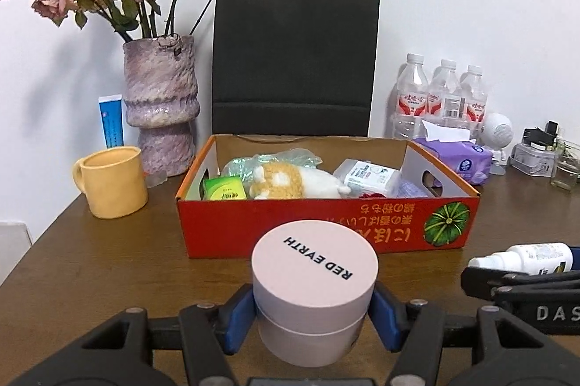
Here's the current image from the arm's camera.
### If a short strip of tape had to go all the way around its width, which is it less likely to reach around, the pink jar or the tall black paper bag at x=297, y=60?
the tall black paper bag

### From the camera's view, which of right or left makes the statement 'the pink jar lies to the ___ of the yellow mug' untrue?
left

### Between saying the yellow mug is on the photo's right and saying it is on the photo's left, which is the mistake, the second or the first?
the first

